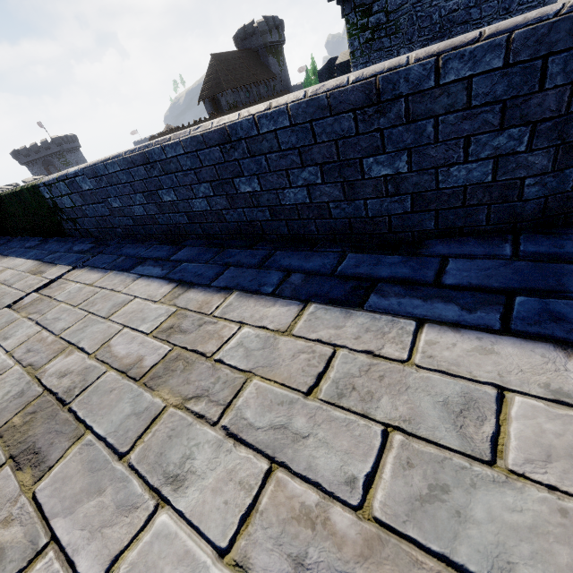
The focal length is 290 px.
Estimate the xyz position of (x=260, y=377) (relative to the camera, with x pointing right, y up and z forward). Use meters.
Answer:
(-0.13, -0.44, 1.39)

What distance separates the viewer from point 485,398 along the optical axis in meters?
1.00

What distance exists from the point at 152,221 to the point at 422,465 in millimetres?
3561

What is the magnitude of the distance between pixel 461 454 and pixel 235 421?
830 millimetres

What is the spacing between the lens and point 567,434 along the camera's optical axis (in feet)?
2.81

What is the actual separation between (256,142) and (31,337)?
2.47m

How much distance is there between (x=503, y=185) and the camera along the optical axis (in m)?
1.59

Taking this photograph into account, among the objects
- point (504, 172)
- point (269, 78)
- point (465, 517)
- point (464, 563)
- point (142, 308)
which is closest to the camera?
point (464, 563)

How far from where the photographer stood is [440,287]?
153cm

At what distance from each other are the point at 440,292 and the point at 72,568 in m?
1.85

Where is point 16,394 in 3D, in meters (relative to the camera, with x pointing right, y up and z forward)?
(-1.70, -0.68, 1.81)

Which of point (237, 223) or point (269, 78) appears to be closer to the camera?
point (237, 223)

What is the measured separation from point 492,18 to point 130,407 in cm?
1743

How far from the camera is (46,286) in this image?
3455 millimetres

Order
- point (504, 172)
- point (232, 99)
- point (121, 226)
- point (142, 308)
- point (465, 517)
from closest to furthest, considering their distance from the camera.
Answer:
point (465, 517), point (504, 172), point (142, 308), point (121, 226), point (232, 99)

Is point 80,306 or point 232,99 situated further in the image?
point 232,99

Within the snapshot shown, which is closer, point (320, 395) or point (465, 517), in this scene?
point (465, 517)

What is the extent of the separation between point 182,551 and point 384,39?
18244 millimetres

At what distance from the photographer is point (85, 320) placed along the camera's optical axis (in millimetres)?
2379

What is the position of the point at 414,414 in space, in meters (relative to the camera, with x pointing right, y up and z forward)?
(0.46, -0.46, 1.02)

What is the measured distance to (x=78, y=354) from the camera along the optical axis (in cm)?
199

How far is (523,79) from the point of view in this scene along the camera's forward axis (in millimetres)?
1312

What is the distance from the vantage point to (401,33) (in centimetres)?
1297
